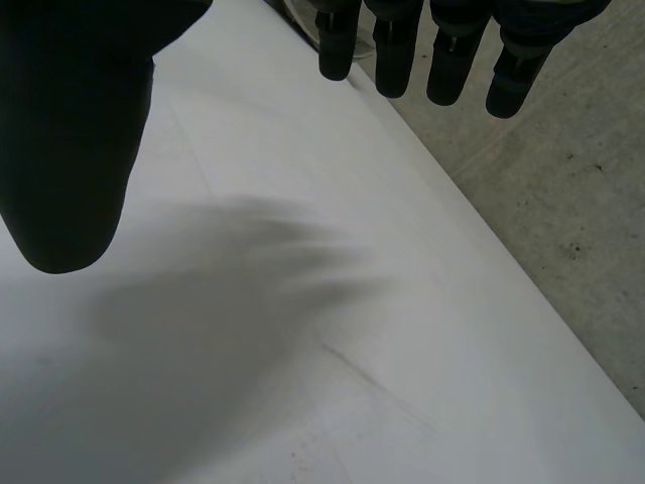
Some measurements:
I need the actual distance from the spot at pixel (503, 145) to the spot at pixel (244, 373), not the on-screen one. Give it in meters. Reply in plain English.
A string stretched from the spot at pixel (503, 145) to the spot at pixel (244, 373) would measure 0.615 m.
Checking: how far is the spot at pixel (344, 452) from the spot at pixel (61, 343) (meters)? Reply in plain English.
The spot at pixel (344, 452) and the spot at pixel (61, 343) sit about 0.113 m from each other.
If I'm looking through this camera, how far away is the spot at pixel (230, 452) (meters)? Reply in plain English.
The picture puts the spot at pixel (230, 452) at a depth of 0.131 m.
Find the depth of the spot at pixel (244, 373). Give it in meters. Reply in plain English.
The spot at pixel (244, 373) lies at roughly 0.156 m from the camera.
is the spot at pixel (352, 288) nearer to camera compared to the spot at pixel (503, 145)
Yes.
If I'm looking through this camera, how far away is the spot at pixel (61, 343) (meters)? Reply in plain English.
The spot at pixel (61, 343) lies at roughly 0.119 m from the camera.
